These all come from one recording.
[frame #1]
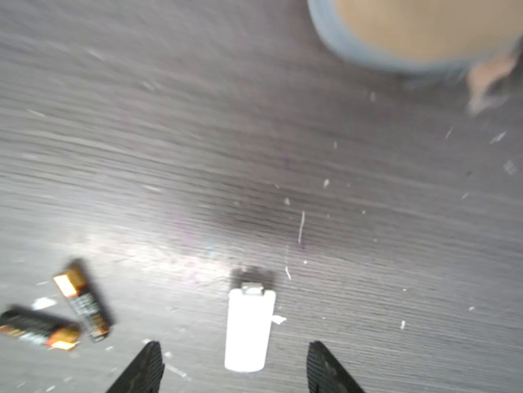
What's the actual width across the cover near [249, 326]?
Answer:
1.0 inches
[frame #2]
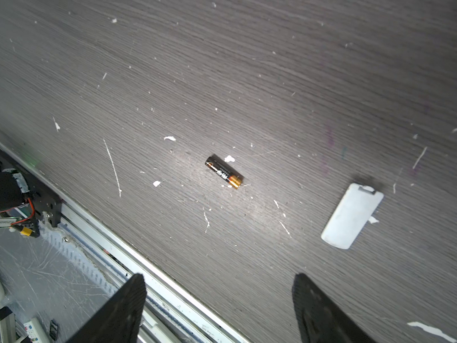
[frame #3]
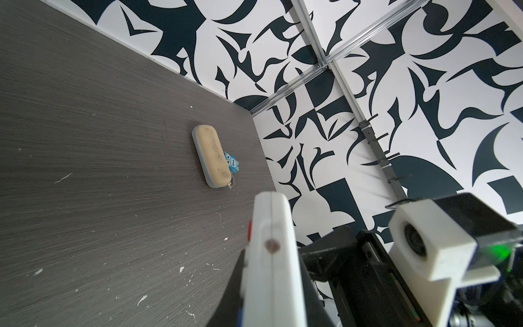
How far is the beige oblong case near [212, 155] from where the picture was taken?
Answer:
19.9 inches
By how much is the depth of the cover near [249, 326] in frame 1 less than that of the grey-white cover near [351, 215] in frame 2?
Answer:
1.1 inches
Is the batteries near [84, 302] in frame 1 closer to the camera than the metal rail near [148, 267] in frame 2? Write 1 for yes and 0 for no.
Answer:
1
